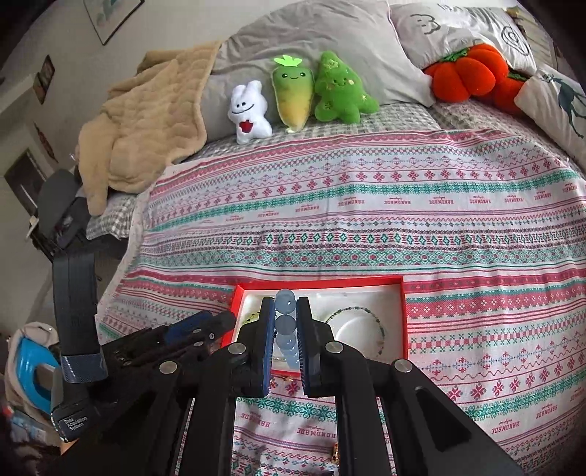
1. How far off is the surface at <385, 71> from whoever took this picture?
Relative to the camera, the surface at <385, 71> sits at a depth of 44.7 centimetres.
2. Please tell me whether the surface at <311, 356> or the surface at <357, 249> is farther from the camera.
Between the surface at <311, 356> and the surface at <357, 249>, the greater distance from the camera belongs to the surface at <357, 249>.
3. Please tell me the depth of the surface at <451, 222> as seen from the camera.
The camera is separated from the surface at <451, 222> by 25.8 centimetres.
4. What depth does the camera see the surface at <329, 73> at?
The surface at <329, 73> lies at roughly 43.3 centimetres from the camera.
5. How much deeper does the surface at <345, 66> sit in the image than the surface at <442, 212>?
The additional distance from the camera to the surface at <345, 66>, beyond the surface at <442, 212>, is 15.3 centimetres.
